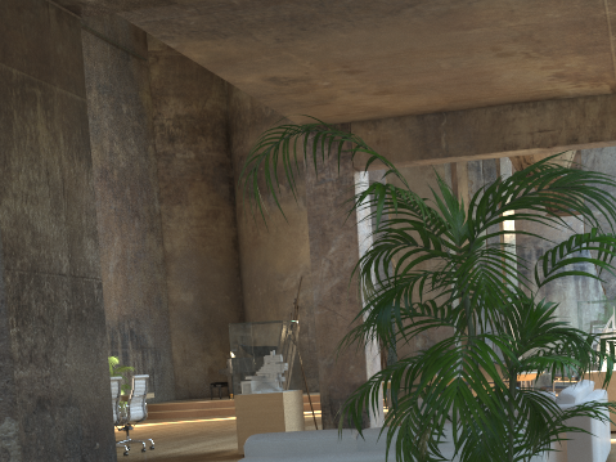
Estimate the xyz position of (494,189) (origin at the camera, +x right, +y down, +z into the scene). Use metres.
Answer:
(0.63, -0.14, 3.90)

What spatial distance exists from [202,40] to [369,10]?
1.56 m

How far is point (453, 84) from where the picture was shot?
40.3 feet

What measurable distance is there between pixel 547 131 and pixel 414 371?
10.2m

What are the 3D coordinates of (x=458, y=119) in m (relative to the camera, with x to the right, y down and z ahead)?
(1.76, -1.28, 13.54)

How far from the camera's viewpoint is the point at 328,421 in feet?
44.8

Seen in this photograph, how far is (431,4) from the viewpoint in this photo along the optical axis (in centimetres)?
960

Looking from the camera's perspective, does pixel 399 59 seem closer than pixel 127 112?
Yes

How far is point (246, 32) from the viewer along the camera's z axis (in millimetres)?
10177

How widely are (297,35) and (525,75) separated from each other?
114 inches

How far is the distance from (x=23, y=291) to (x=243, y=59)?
4982 millimetres

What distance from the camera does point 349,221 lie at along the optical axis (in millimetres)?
13819

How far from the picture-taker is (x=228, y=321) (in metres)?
29.9

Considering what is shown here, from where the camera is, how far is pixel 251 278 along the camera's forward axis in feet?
95.9

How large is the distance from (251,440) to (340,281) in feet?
29.0

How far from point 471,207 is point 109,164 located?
78.9 feet

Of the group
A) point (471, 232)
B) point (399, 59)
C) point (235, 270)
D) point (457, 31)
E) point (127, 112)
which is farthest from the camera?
point (235, 270)

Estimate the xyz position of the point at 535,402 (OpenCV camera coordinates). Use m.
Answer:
(0.79, 0.58, 3.85)

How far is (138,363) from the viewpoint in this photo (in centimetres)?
2721

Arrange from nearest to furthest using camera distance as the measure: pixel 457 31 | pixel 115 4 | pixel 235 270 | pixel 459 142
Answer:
pixel 115 4, pixel 457 31, pixel 459 142, pixel 235 270

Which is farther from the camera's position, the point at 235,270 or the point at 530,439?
the point at 235,270

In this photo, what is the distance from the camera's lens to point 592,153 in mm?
19369

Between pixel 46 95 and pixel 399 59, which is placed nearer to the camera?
pixel 46 95
